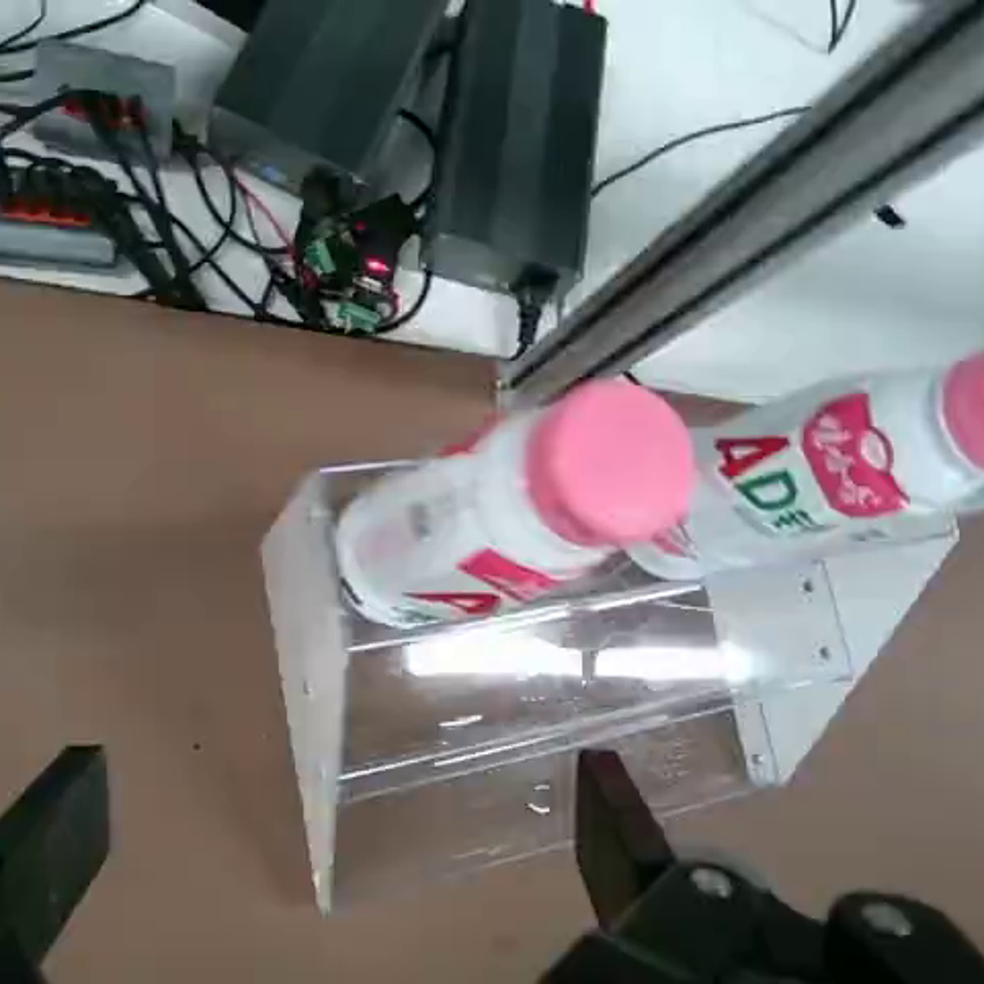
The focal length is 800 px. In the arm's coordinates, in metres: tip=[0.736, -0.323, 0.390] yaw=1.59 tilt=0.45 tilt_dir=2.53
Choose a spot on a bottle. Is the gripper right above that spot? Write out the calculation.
Bottle: pixel (527, 503)
Where the gripper would land: (225, 710)
Gap right in the image ≈ 0.062 m
Gap up in the image ≈ 0.067 m
Image right, in the arm's axes = (cos(yaw), sin(yaw)) = (cos(1.59), sin(1.59)) = (-0.019, 1.000)
Image up, in the arm's axes = (-sin(yaw), cos(yaw)) = (-1.000, -0.019)
Move = gap right · image right + gap up · image up = 0.062 · (-0.019, 1.000) + 0.067 · (-1.000, -0.019) = (-0.068, 0.061) m
Goal = tip + move = (0.736, -0.323) + (-0.068, 0.061) = (0.668, -0.262) m
Length of the move = √((-0.068)² + 0.061²) = 0.091 m
Lined up (within 0.02 m)? 0.091 ≥ 0.02, so no
